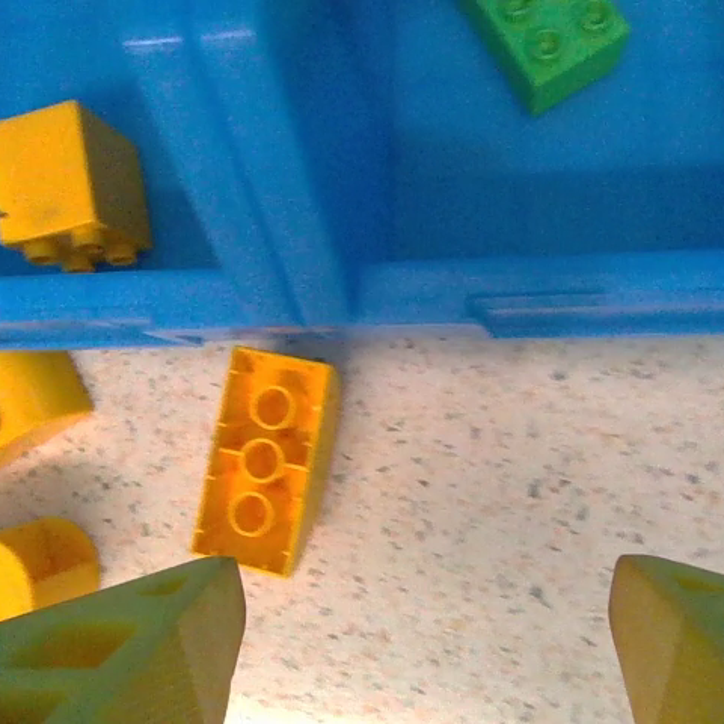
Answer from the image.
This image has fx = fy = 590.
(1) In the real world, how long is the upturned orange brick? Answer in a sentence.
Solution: The object referred to as the upturned orange brick is roughly 2.5 inches long.
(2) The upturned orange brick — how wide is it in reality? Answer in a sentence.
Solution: The real width of the upturned orange brick is roughly 1.4 inches.
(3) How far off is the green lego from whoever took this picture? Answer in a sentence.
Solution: The image puts the green lego at a depth of 6.8 inches.
